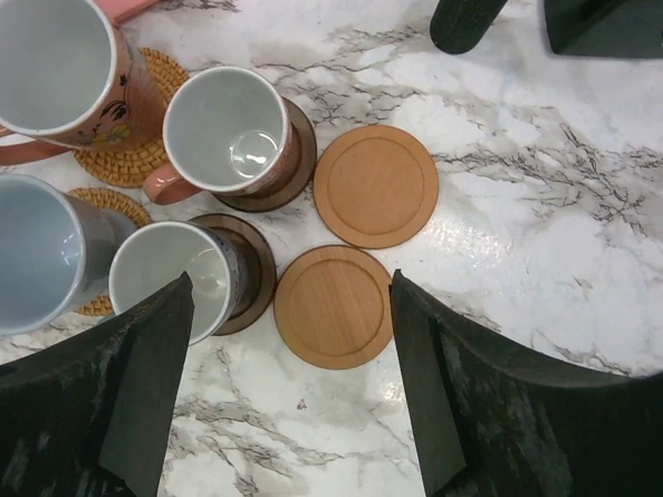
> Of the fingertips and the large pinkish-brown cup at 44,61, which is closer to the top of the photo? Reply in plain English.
The large pinkish-brown cup at 44,61 is nearer the top of the photo than the fingertips.
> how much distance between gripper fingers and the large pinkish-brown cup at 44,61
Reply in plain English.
Approximately 23.1 centimeters.
